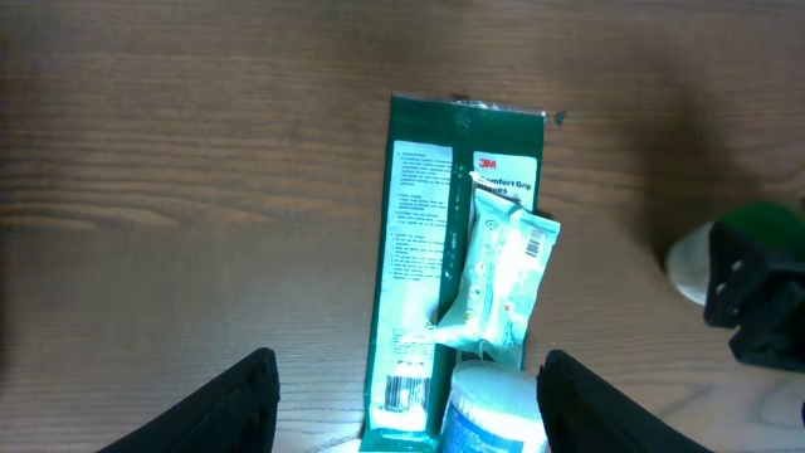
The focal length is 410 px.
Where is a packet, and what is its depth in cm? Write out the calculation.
Location: (482, 327)
Opposite edges: (475, 351), (519, 205)
Apparent span = sqrt((519 - 475)**2 + (351 - 205)**2) = 152 px
True span ~ 12.5 cm
Distance = focal length * true span / apparent span = 410 * 12.5 / 152 = 33.7 cm
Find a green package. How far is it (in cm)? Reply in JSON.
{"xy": [454, 137], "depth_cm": 35.7}
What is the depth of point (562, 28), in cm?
38.8
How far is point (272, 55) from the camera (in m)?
0.350
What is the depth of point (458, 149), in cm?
35.5
